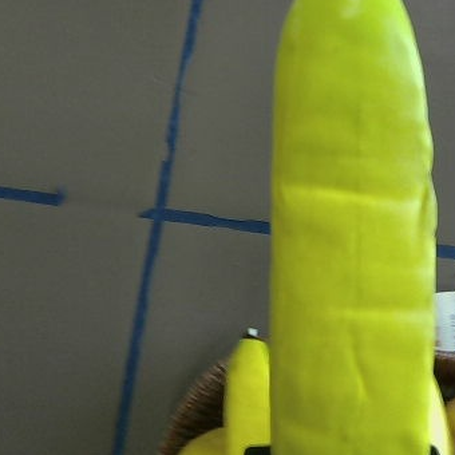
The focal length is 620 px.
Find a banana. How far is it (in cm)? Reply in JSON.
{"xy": [355, 202], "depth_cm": 11.2}
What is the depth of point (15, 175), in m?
0.547
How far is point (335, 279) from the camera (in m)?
0.112
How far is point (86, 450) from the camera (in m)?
0.484
